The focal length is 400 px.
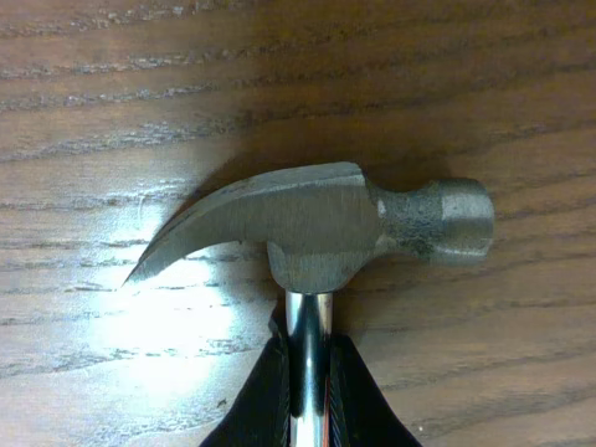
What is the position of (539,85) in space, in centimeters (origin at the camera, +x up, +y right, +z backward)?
(2.5, 4.4, -7.3)

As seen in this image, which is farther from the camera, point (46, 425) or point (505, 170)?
point (46, 425)

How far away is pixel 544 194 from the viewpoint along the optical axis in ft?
0.265

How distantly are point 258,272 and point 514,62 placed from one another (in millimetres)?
65

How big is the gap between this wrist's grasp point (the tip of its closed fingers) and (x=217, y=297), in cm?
2.6

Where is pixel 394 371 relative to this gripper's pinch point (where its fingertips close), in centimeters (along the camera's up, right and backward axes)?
(-0.3, 2.3, -0.5)

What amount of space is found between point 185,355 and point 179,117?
0.057 m

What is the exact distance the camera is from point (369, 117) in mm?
75

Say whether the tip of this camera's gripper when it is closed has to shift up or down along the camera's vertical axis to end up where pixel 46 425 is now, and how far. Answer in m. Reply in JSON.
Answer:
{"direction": "down", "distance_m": 0.020}

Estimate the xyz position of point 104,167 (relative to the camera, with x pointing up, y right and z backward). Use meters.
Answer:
(0.011, -0.038, -0.080)

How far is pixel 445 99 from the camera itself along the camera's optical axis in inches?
2.91

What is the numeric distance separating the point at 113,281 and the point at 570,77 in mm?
101

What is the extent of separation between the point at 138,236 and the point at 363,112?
2.09 inches

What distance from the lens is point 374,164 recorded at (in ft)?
0.259

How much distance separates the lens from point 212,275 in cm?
9.0

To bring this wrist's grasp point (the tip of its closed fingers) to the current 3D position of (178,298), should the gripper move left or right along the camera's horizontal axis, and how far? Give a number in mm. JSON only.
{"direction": "left", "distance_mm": 29}

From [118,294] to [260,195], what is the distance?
43 mm

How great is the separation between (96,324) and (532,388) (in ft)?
0.359

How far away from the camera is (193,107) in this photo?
7.5 centimetres

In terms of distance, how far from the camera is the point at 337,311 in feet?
0.305

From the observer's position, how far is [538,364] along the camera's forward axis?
9.8 centimetres

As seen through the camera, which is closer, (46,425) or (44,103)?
(44,103)

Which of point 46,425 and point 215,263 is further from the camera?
point 46,425

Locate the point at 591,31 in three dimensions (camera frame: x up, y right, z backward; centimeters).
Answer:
(3.4, 5.2, -6.9)

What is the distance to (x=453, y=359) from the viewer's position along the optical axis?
9.8cm
